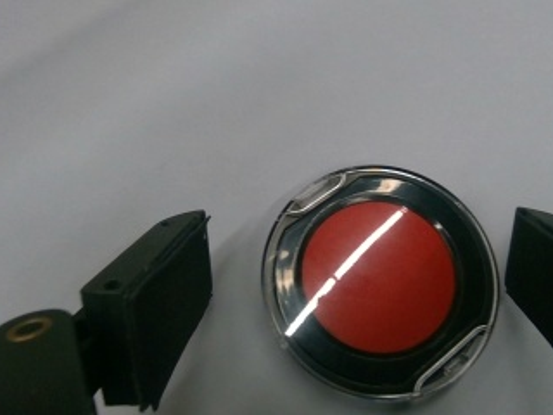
**Would a ruler show the round red disc near [377, 260] as wider than 8 centimetres?**
no

**What's the range from the camera to the round red disc near [377, 260]? I need it in cm.**
9.9 centimetres

